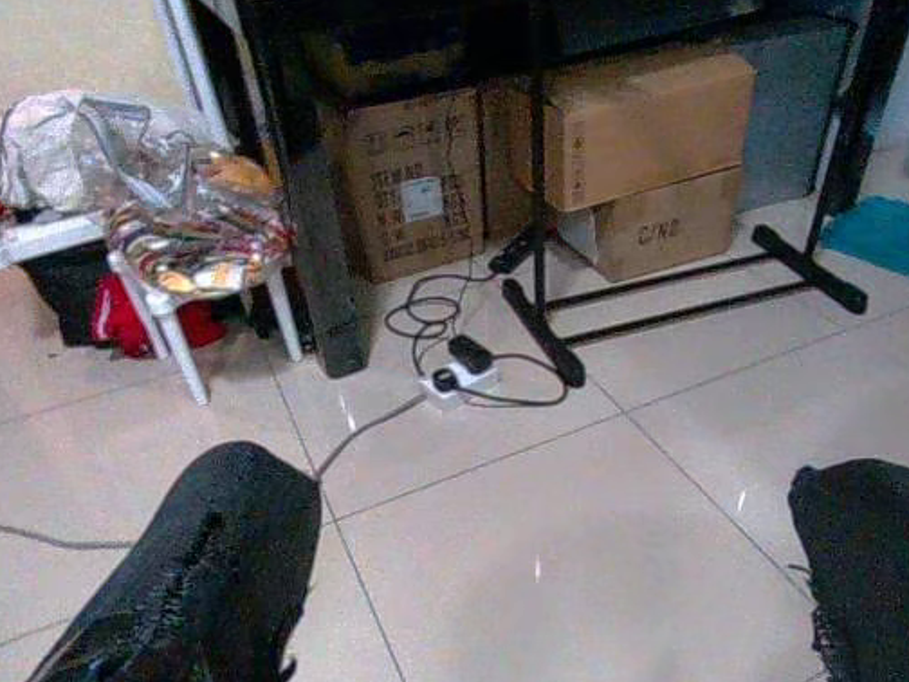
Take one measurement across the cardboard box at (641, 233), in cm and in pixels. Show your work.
True size ≈ 33.9 cm
Edge pixels: (579, 250), (734, 208)
Apparent size = sqrt((734 - 579)^2 + (250 - 208)^2) = 161 px
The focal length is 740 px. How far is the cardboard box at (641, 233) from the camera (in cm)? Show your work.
Distance from the camera = focal length * true size / apparent size = 740 * 33.9 / 161 = 155.8 cm
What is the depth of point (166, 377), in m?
1.43
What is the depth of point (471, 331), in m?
1.48
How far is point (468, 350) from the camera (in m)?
1.32
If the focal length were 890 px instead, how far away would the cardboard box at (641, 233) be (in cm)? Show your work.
Distance from the camera = focal length * true size / apparent size = 890 * 33.9 / 161 = 187.4 cm
